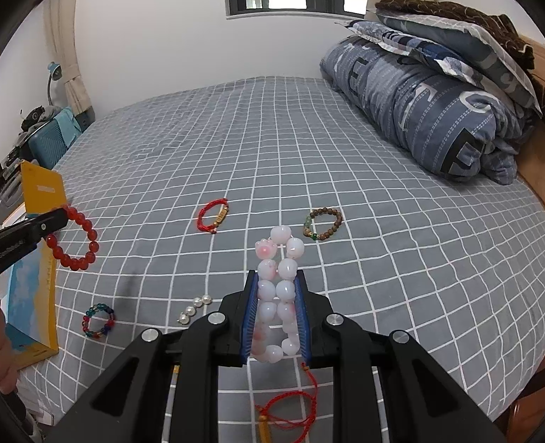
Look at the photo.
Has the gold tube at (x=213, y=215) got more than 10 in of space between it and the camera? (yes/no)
Yes
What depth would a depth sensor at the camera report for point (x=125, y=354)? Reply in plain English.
It's about 1.9 in away.
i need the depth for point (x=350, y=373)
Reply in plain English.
Roughly 1.9 in from the viewpoint.
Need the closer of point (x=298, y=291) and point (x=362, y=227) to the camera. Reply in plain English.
Point (x=298, y=291).
